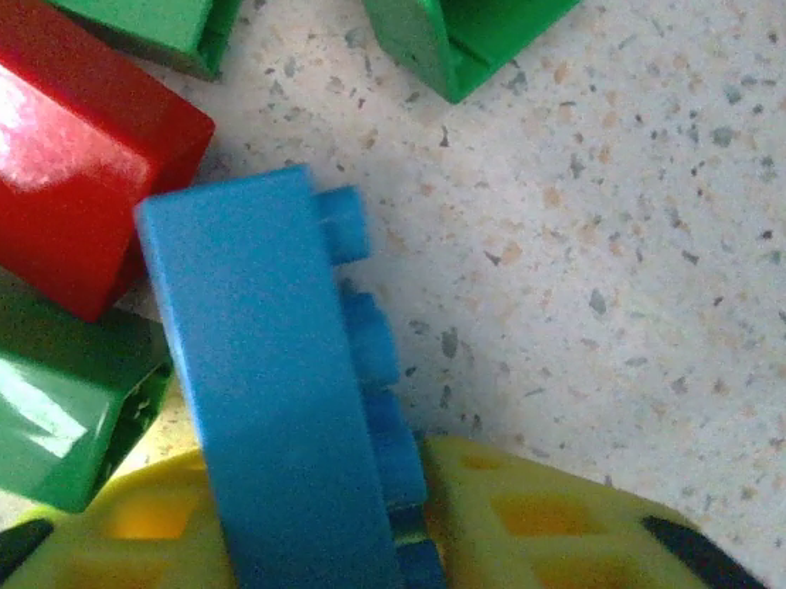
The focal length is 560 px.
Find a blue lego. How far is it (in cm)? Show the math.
Position in the image: (286, 363)
Edges: (194, 415), (396, 368)
Span in pixels = √((396 − 194)² + (415 − 368)²) = 207 px
Actual span ≈ 2.3 cm
Depth = focal length × actual span / span in pixels = 560 × 2.3 / 207 = 6.2 cm
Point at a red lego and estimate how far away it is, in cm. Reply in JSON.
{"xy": [26, 136], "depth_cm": 6.4}
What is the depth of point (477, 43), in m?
0.079
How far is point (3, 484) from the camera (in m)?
0.062
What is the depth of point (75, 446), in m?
0.062
